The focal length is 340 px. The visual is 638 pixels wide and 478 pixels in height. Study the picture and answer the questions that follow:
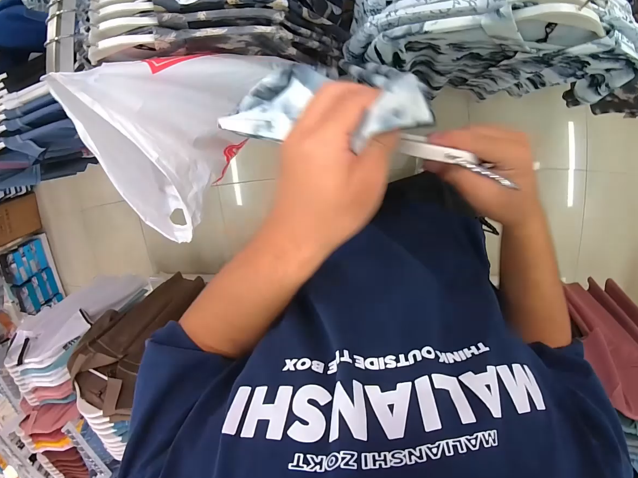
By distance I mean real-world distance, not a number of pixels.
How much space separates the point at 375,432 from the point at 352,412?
19mm

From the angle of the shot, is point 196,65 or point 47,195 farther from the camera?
point 47,195

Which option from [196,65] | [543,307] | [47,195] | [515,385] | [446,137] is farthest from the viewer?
[47,195]

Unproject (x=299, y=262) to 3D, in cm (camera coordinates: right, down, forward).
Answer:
(-1.5, 1.8, 25.5)

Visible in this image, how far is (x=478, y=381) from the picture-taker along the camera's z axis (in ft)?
0.653

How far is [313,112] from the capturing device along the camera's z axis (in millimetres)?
221

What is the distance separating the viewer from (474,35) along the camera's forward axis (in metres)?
0.316

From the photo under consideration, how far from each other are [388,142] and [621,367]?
947 millimetres

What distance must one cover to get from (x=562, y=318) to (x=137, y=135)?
21.51 inches

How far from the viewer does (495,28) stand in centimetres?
28.0

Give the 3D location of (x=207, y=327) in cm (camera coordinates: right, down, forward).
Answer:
(-10.9, 8.5, 30.5)

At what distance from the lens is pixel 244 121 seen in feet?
1.095

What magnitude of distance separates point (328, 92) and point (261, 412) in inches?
8.82

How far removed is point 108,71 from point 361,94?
29.7cm

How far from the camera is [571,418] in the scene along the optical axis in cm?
17.5

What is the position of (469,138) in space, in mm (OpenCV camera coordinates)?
(128, -88, 258)

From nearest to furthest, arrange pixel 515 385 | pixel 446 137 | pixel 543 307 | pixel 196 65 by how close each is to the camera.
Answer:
pixel 515 385 < pixel 446 137 < pixel 543 307 < pixel 196 65

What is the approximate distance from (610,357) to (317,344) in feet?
2.804

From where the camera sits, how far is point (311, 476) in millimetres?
154

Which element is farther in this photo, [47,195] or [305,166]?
[47,195]

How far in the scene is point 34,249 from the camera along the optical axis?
213.8 centimetres

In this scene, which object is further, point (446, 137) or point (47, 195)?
point (47, 195)

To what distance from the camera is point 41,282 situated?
2109 millimetres
